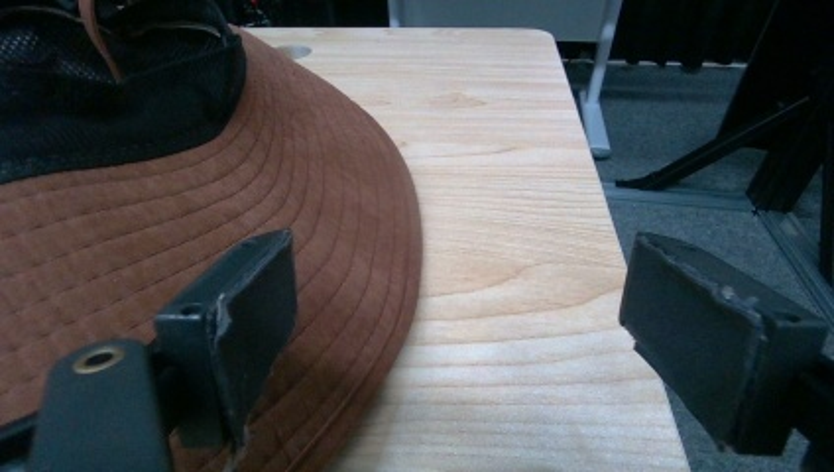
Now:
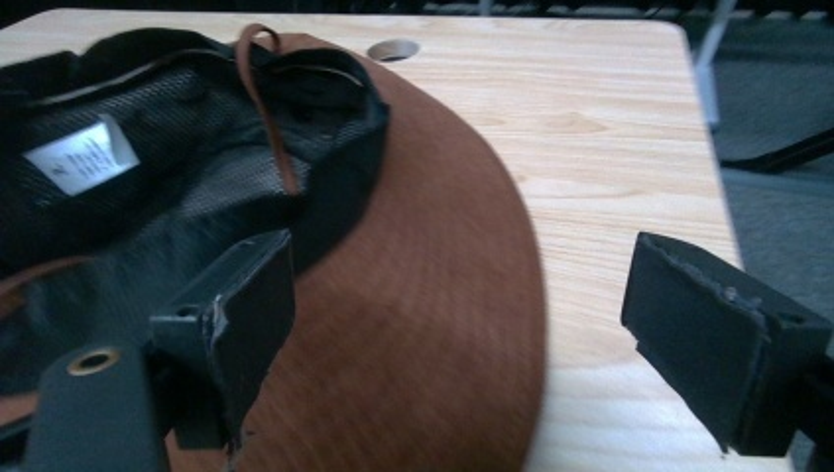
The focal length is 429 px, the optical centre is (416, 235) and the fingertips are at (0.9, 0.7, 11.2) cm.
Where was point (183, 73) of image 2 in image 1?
[21, 35]
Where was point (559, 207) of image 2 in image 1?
[439, 164]
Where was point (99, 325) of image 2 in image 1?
out of view
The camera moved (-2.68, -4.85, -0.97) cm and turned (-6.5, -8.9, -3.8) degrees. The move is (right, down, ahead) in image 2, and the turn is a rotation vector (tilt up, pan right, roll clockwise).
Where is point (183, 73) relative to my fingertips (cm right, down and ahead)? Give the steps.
Same point in image 1: (21, 35)
Lens distortion: small
Corrected for the turn = (21, 35) rotated by (6.5, 8.9, 3.8) degrees = (125, -22)
Disparity in y = -22 - 73 = -95 px
Pixels from centre = -22 - 235 = -257 px
Depth = (focal length × move down - pixels from centre × move ahead) / disparity = (429 × (-4.85) - (-257) × (-0.97)) / (-95) = (-2080.65 - 249.29) / (-95) = -2329.94 / (-95) = 24.5 cm
Right of the camera = (x - centre x) × depth / focal length = (183 - 416) × 24.5 / 429 = -13.3 cm
Down from the camera = (y - centre y) × depth / focal length = (73 - 235) × 24.5 / 429 = -9.3 cm
From the fingertips = (right, down, depth) - fingertips = (-13.3, -9.3, 24.5) - (0.9, 0.7, 11.2) = (-14.2, -10.0, 13.3) cm
Is that point where the fingertips would close? no
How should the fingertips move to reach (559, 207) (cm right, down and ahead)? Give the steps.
Same point in image 1: (439, 164)
Lens distortion: small
Corrected for the turn = (439, 164) rotated by (6.5, 8.9, 3.8) degrees = (515, 115)
Disparity in y = 115 - 207 = -92 px
Pixels from centre = 115 - 235 = -120 px
Depth = (focal length × move down - pixels from centre × move ahead) / disparity = (429 × (-4.85) - (-120) × (-0.97)) / (-92) = (-2080.65 - 116.4) / (-92) = -2197.05 / (-92) = 23.9 cm
Right of the camera = (x - centre x) × depth / focal length = (559 - 416) × 23.9 / 429 = 8.0 cm
Down from the camera = (y - centre y) × depth / focal length = (207 - 235) × 23.9 / 429 = -1.6 cm
From the fingertips = (right, down, depth) - fingertips = (8.0, -1.6, 23.9) - (0.9, 0.7, 11.2) = (7.1, -2.3, 12.7) cm
Is that point where the fingertips would close? no
